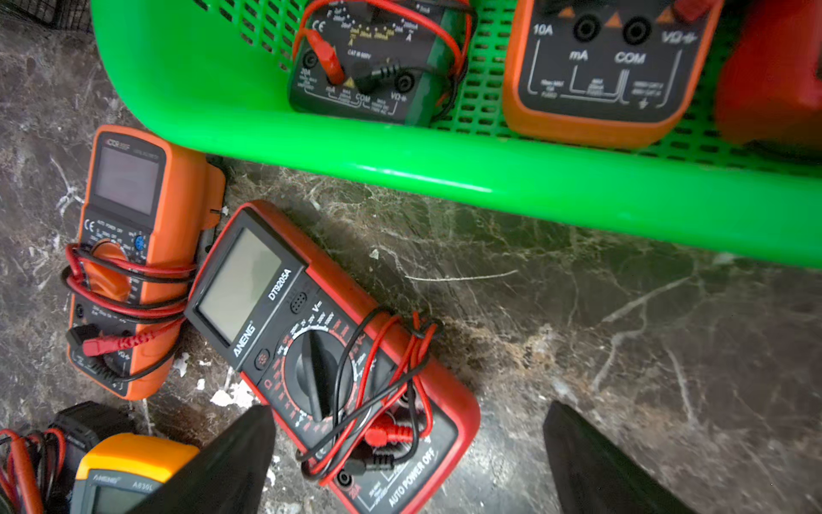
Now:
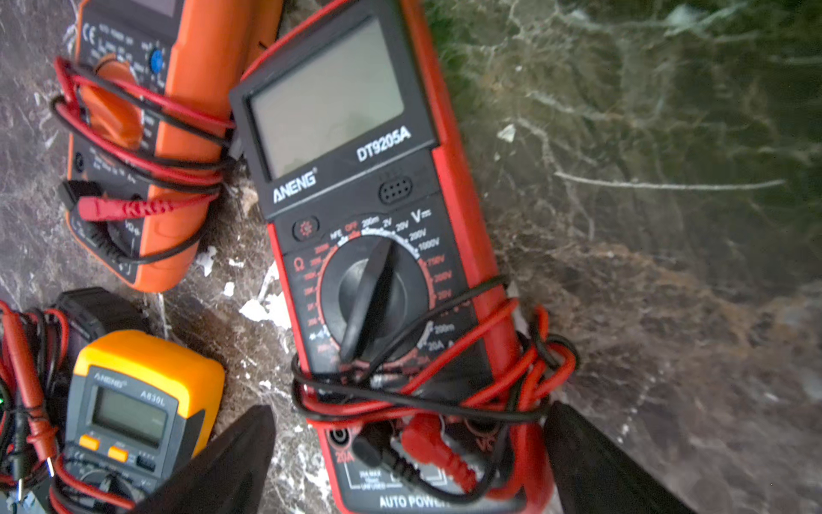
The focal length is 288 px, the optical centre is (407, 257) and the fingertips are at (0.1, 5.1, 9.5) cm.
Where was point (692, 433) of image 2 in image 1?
[509, 430]
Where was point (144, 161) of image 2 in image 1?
[132, 310]
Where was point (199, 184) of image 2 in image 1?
[172, 314]
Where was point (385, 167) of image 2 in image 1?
[287, 294]
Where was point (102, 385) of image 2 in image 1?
[100, 484]
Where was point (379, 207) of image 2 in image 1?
[295, 318]
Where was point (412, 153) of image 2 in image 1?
[297, 278]
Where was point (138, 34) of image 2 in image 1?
[126, 227]
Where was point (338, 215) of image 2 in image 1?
[276, 338]
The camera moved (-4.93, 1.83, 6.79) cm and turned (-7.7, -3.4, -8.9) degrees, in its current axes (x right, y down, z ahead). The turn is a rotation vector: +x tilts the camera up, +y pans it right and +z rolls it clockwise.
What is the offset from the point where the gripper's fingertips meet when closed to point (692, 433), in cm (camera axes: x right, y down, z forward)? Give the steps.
In image 1: (509, 430)
Lens distortion: small
Without the rotation = (509, 430) rotated by (7.7, 3.4, 8.9) degrees = (497, 398)
Parallax in x = 497 - 692 = -195 px
Pixels from centre = 497 - 407 = 90 px
Depth = (focal length * move right - pixels from centre * move ahead) / parallax = (288 * (-4.93) - 90 * 6.79) / (-195) = (-1419.84 - 611.1) / (-195) = -2030.94 / (-195) = 10.4 cm
Right of the camera ~ 10.3 cm
Down from the camera ~ 5.9 cm
Offset = (right, down, depth) - fingertips = (10.3, 5.9, 10.4) - (0.1, 5.1, 9.5) = (10.2, 0.8, 0.9) cm
Would the fingertips close on that exact spot? no
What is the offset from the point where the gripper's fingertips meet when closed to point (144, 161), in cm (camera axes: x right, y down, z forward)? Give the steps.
In image 1: (132, 310)
Lens distortion: small, but non-square pixels can throw off triangulation
Depth ~ 12.4 cm
Right of the camera ~ -11.4 cm
Down from the camera ~ -3.9 cm
Offset = (right, down, depth) - fingertips = (-11.4, -3.9, 12.4) - (0.1, 5.1, 9.5) = (-11.5, -9.0, 2.9) cm
Would the fingertips close on that exact spot? no
